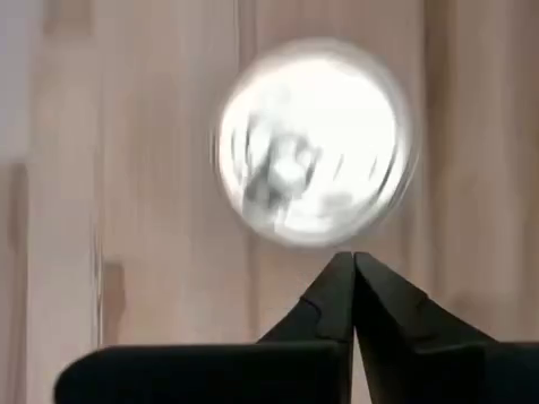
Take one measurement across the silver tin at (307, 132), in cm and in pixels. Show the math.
Physical span ≈ 10.8 cm
Edges: (268, 53), (358, 233)
Span in the image = sqrt((358 - 268)^2 + (233 - 53)^2) = 201 px
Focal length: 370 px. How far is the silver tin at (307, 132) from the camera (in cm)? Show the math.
Depth = focal length * physical span / span in the image = 370 * 10.8 / 201 = 19.9 cm
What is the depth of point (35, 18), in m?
0.21
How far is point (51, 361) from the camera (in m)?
0.20
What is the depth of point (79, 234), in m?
0.20
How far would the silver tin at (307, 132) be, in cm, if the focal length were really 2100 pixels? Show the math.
Depth = focal length * physical span / span in the image = 2100 * 10.8 / 201 = 112.8 cm
